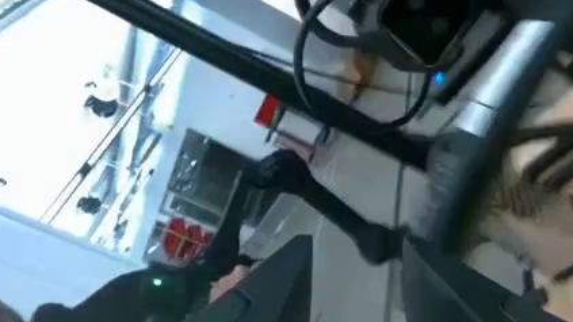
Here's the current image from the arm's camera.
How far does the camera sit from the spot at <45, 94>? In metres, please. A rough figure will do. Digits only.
4.3
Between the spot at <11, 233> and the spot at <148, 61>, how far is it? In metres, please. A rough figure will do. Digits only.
3.1
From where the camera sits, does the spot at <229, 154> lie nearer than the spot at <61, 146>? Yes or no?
No.
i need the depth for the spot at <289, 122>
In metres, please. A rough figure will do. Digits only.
6.3
